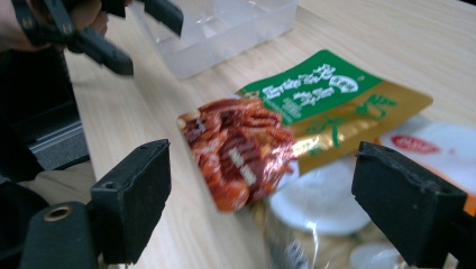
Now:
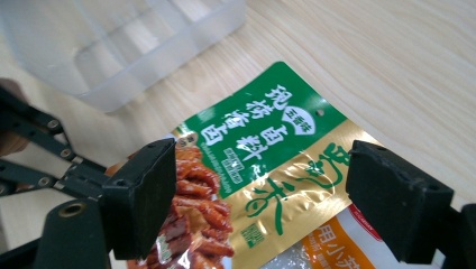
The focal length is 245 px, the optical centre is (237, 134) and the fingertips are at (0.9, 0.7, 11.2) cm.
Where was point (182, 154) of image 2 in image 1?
[246, 103]
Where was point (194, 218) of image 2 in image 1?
[262, 138]
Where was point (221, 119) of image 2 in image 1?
[278, 83]
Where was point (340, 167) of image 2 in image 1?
[383, 107]
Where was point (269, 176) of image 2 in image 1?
[323, 114]
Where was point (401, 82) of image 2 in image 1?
[424, 67]
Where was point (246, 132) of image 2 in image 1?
[300, 90]
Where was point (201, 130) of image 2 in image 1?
[262, 89]
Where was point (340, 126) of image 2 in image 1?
[378, 85]
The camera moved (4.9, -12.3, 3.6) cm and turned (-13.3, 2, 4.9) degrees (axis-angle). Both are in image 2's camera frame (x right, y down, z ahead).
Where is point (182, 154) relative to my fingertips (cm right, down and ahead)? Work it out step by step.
In image 1: (246, 103)
Lens distortion: small
With the camera's turn undone = (246, 103) rotated by (13.3, -2, -4.9) degrees = (232, 42)
Disparity in y = 42 − 154 = -112 px
Pixels from centre = 42 − 134 = -92 px
Depth = (focal length × move down − pixels from centre × move ahead) / disparity = (245 × (-12.3) − (-92) × 3.6) / (-112) = (-3013.5 − (-331.2)) / (-112) = -2682.3 / (-112) = 23.9 cm
Right of the camera = (x − centre x) × depth / focal length = (182 − 237) × 23.9 / 245 = -5.4 cm
Down from the camera = (y − centre y) × depth / focal length = (154 − 134) × 23.9 / 245 = 2.0 cm
Offset = (right, down, depth) − fingertips = (-5.4, 2.0, 23.9) − (0.9, 0.7, 11.2) = (-6.3, 1.3, 12.7) cm
Would the fingertips close on that exact spot? no
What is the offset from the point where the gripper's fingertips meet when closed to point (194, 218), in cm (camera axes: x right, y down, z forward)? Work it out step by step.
In image 1: (262, 138)
Lens distortion: small
With the camera's turn undone = (262, 138) rotated by (13.3, -2, -4.9) degrees = (252, 79)
Disparity in y = 79 − 218 = -139 px
Pixels from centre = 79 − 134 = -55 px
Depth = (focal length × move down − pixels from centre × move ahead) / disparity = (245 × (-12.3) − (-55) × 3.6) / (-139) = (-3013.5 − (-198)) / (-139) = -2815.5 / (-139) = 20.3 cm
Right of the camera = (x − centre x) × depth / focal length = (194 − 237) × 20.3 / 245 = -3.6 cm
Down from the camera = (y − centre y) × depth / focal length = (218 − 134) × 20.3 / 245 = 7.0 cm
Offset = (right, down, depth) − fingertips = (-3.6, 7.0, 20.3) − (0.9, 0.7, 11.2) = (-4.5, 6.3, 9.1) cm
Would the fingertips close on that exact spot? no
